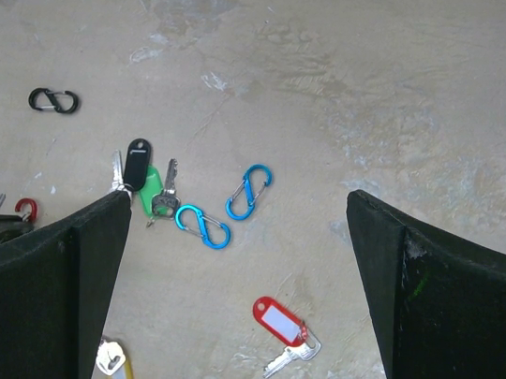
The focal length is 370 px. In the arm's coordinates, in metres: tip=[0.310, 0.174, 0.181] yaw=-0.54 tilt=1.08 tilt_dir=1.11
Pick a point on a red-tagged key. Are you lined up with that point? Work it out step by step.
Red-tagged key: at (270, 313)
Going straight down, the gripper lands at: (270, 212)
Offset right in the image ≈ -0.002 m
Offset up in the image ≈ -0.082 m
Image right, in the arm's axes = (cos(yaw), sin(yaw)) = (cos(-0.54), sin(-0.54)) = (0.858, -0.514)
Image up, in the arm's axes = (-sin(yaw), cos(yaw)) = (0.514, 0.858)
Move = offset right · image right + offset up · image up = -0.002 · (0.858, -0.514) + (-0.082) · (0.514, 0.858) = (-0.044, -0.069) m
Goal = tip + move = (0.310, 0.174) + (-0.044, -0.069) = (0.266, 0.105) m
Distance to move = √((-0.044)² + (-0.069)²) = 0.082 m
Lined up (within 0.02 m)? 0.082 ≥ 0.02, so no
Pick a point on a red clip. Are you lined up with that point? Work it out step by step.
Red clip: at (31, 215)
Going straight down, the gripper lands at: (270, 212)
Offset right in the image ≈ -0.222 m
Offset up in the image ≈ -0.001 m
Image right, in the arm's axes = (cos(yaw), sin(yaw)) = (cos(-0.54), sin(-0.54)) = (0.858, -0.514)
Image up, in the arm's axes = (-sin(yaw), cos(yaw)) = (0.514, 0.858)
Move = offset right · image right + offset up · image up = -0.222 · (0.858, -0.514) + (-0.001) · (0.514, 0.858) = (-0.191, 0.113) m
Goal = tip + move = (0.310, 0.174) + (-0.191, 0.113) = (0.119, 0.287) m
Distance to move = √((-0.191)² + 0.113²) = 0.222 m
Lined up (within 0.02 m)? 0.222 ≥ 0.02, so no
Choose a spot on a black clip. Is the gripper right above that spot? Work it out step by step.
Black clip: at (56, 107)
Going straight down, the gripper lands at: (270, 212)
Offset right in the image ≈ -0.202 m
Offset up in the image ≈ 0.102 m
Image right, in the arm's axes = (cos(yaw), sin(yaw)) = (cos(-0.54), sin(-0.54)) = (0.858, -0.514)
Image up, in the arm's axes = (-sin(yaw), cos(yaw)) = (0.514, 0.858)
Move = offset right · image right + offset up · image up = -0.202 · (0.858, -0.514) + 0.102 · (0.514, 0.858) = (-0.121, 0.191) m
Goal = tip + move = (0.310, 0.174) + (-0.121, 0.191) = (0.189, 0.365) m
Distance to move = √((-0.121)² + 0.191²) = 0.226 m
Lined up (within 0.02 m)? 0.226 ≥ 0.02, so no
